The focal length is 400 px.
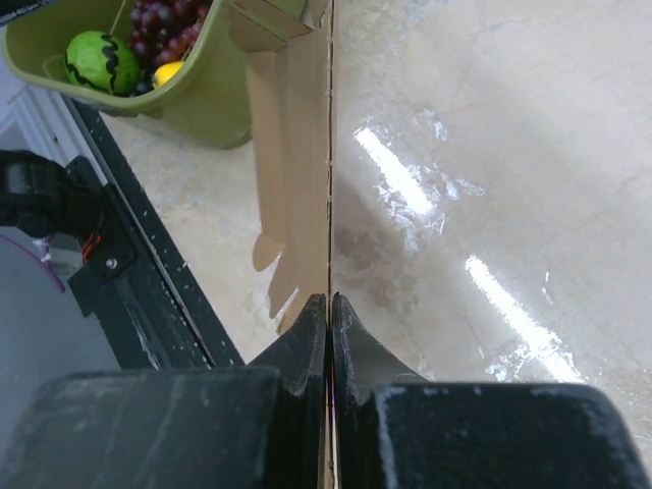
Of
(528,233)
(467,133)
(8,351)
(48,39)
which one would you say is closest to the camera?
(528,233)

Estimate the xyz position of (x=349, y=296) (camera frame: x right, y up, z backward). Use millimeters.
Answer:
(18, -52, -449)

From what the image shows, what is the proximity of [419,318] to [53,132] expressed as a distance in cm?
62.6

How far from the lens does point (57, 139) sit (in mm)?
621

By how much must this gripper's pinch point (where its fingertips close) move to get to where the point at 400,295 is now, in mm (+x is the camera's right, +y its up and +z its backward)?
(73, -31, -284)

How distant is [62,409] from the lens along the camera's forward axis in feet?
0.104

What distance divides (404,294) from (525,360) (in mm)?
133

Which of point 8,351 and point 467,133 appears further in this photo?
point 8,351

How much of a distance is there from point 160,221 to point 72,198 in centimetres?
10.8

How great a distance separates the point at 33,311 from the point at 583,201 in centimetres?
72.6

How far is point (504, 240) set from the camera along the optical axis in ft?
1.347

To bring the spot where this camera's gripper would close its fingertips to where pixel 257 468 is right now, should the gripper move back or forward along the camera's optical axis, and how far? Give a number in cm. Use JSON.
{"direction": "back", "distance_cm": 11.7}

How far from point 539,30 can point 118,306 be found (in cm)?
60.9

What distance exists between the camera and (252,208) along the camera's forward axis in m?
0.503

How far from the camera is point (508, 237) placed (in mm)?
409

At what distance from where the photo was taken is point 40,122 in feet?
2.093

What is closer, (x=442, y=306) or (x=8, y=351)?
(x=442, y=306)

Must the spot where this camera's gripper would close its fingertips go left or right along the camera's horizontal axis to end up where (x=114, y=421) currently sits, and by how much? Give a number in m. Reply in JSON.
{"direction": "left", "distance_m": 0.016}

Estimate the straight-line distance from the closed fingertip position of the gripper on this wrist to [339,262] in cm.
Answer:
31.0

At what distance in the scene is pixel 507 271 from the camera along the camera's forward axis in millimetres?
405

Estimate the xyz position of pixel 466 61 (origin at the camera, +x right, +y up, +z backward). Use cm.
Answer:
(14.9, 21.4, -44.9)

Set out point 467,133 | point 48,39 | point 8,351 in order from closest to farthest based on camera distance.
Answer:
point 467,133, point 48,39, point 8,351

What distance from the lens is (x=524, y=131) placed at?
0.420 metres

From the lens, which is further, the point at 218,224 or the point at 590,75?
the point at 218,224

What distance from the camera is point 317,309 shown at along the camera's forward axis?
0.391 ft

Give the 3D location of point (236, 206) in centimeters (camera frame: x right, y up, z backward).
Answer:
(-12.4, 5.6, -51.0)

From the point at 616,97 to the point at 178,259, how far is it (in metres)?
0.530
